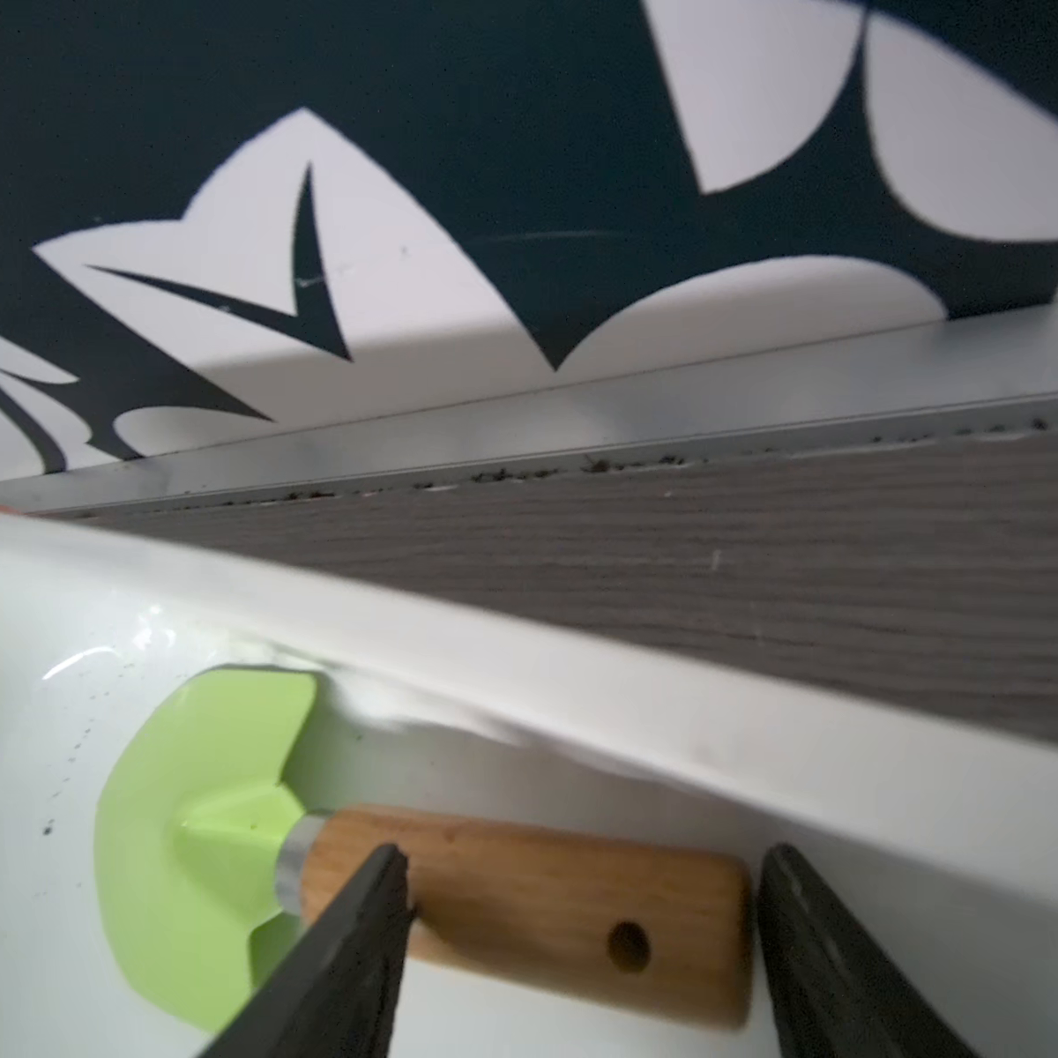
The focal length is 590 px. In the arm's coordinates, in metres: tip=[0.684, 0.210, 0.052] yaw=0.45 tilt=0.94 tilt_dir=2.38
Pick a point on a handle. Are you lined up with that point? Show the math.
Handle: at (538, 908)
Going straight down, the gripper lands at: (597, 871)
Gap right in the image ≈ -0.001 m
Gap up in the image ≈ -0.003 m
Image right, in the arm's axes = (cos(yaw), sin(yaw)) = (cos(0.45), sin(0.45)) = (0.900, 0.435)
Image up, in the arm's axes = (-sin(yaw), cos(yaw)) = (-0.435, 0.900)
Move = gap right * image right + gap up * image up = -0.001 * (0.900, 0.435) + (-0.003) * (-0.435, 0.900) = (0.000, -0.003) m
New position = tip + move = (0.684, 0.210) + (0.000, -0.003) = (0.684, 0.207) m
Distance to move = sqrt(0.000^2 + (-0.003)^2) = 0.003 m
Lined up (within 0.02 m)? 0.003 < 0.02, so yes
